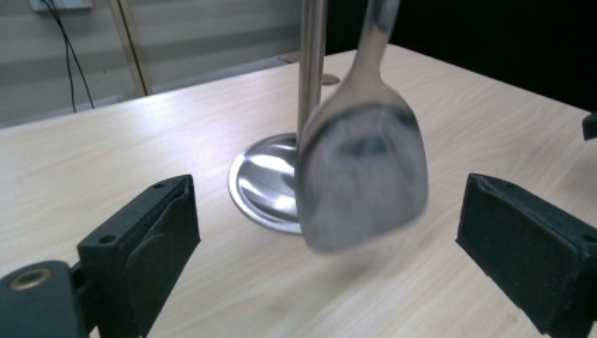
Between pixel <444, 119> and pixel <441, 38>, what's closest to the camera? pixel <444, 119>
Between pixel <223, 295> and pixel <418, 240>, what's closest to the camera? pixel <223, 295>
Between pixel <438, 279> and pixel <99, 26>, what's closest to the camera? pixel <438, 279>
Please tell me the depth of pixel <387, 197> as seen from the camera. In millimetres, please. 169
